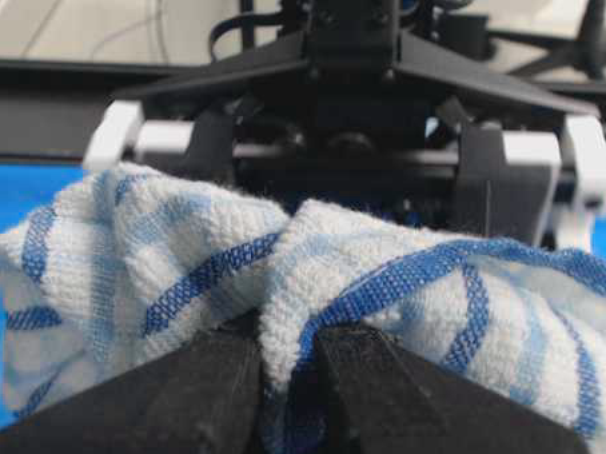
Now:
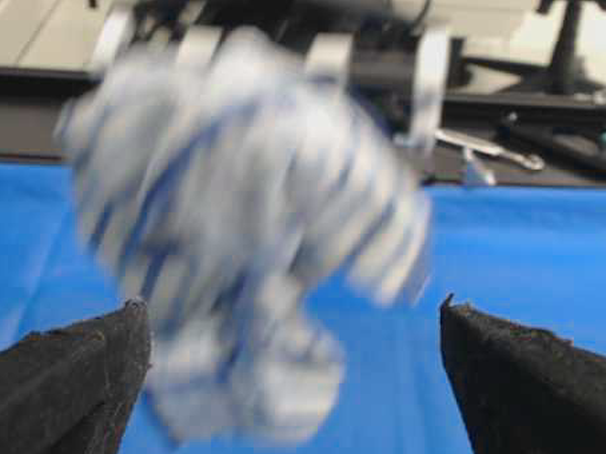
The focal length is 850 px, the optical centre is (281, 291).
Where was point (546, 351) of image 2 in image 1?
on the gripper
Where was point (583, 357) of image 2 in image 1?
on the gripper
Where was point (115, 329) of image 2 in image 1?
on the gripper
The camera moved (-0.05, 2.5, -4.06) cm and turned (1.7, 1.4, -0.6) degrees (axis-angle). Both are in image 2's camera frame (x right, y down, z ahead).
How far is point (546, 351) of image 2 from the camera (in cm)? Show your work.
Same point in image 1: it moves with the camera, so can't triangulate
Depth ≈ 12.7 cm
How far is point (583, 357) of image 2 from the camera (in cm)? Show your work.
Same point in image 1: it moves with the camera, so can't triangulate
Depth ≈ 12.4 cm
